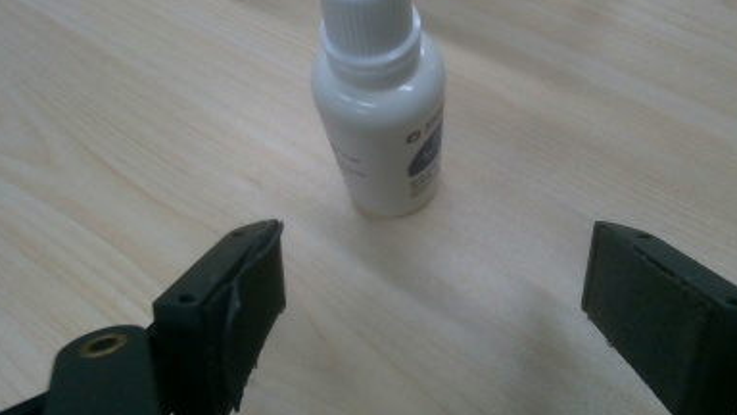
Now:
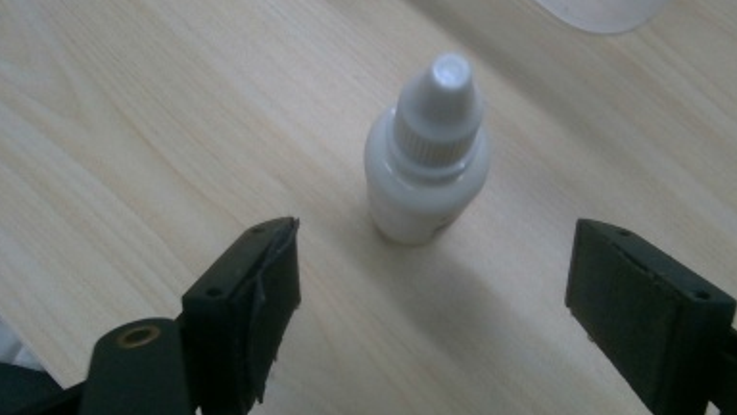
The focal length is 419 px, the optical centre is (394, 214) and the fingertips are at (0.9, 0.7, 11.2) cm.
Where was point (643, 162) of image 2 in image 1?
[626, 92]
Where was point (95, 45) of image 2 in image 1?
[63, 97]
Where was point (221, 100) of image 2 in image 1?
[186, 120]
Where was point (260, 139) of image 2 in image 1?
[228, 147]
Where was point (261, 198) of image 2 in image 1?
[236, 203]
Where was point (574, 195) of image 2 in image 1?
[562, 136]
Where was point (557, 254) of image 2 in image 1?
[561, 200]
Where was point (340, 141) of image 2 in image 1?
[308, 133]
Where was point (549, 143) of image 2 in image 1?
[522, 93]
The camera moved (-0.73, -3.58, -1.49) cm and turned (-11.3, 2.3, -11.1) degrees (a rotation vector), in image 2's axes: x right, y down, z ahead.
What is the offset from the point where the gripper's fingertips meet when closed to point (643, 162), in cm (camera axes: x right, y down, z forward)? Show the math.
Same point in image 1: (626, 92)
Lens distortion: small
Without the rotation = (626, 92) rotated by (11.3, -2.3, 11.1) degrees = (648, 50)
Parallax in y = 50 - 162 = -112 px
Pixels from centre = 50 - 214 = -164 px
Depth = (focal length × move down - pixels from centre × move ahead) / parallax = (419 × (-3.58) - (-164) × (-1.49)) / (-112) = (-1500.02 - 244.36) / (-112) = -1744.38 / (-112) = 15.6 cm
Right of the camera = (x - centre x) × depth / focal length = (643 - 394) × 15.6 / 419 = 9.3 cm
Down from the camera = (y - centre y) × depth / focal length = (162 - 214) × 15.6 / 419 = -1.9 cm
Offset = (right, down, depth) - fingertips = (9.3, -1.9, 15.6) - (0.9, 0.7, 11.2) = (8.4, -2.6, 4.4) cm
Would the fingertips close on that exact spot? no
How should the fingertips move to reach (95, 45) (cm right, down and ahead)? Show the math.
Same point in image 1: (63, 97)
Lens distortion: small
Without the rotation = (63, 97) rotated by (11.3, -2.3, 11.1) degrees = (41, -79)
Parallax in y = -79 - 45 = -124 px
Pixels from centre = -79 - 214 = -293 px
Depth = (focal length × move down - pixels from centre × move ahead) / parallax = (419 × (-3.58) - (-293) × (-1.49)) / (-124) = (-1500.02 - 436.57) / (-124) = -1936.59 / (-124) = 15.6 cm
Right of the camera ≈ -11.3 cm
Down from the camera ≈ -6.4 cm
Offset = (right, down, depth) - fingertips = (-11.3, -6.4, 15.6) - (0.9, 0.7, 11.2) = (-12.2, -7.1, 4.4) cm
Would the fingertips close on that exact spot? no
